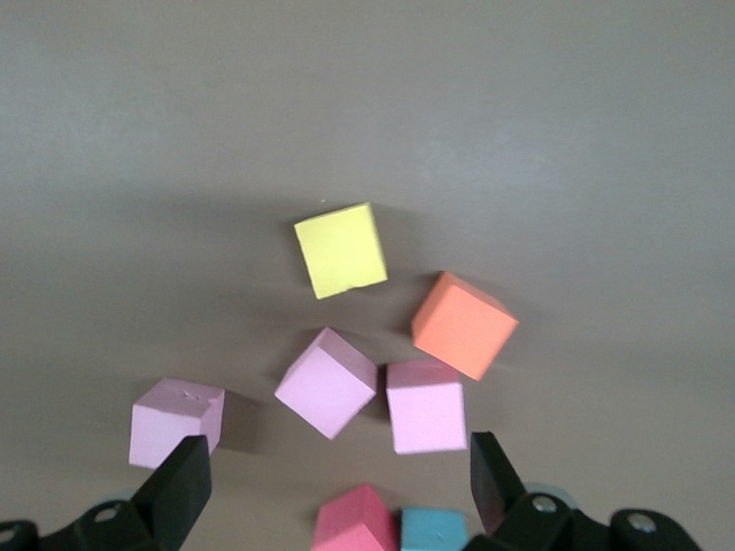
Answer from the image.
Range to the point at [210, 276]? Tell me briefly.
That's 16.4 in.
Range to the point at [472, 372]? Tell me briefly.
That's 14.2 in.
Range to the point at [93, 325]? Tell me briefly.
That's 17.1 in.
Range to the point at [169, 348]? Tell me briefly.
That's 17.1 in.
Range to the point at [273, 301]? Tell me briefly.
That's 16.5 in.
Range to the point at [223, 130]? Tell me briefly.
That's 15.4 in.
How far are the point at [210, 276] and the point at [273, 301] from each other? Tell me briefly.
They're about 2.5 in apart.
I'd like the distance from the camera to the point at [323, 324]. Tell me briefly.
It's 16.6 in away.
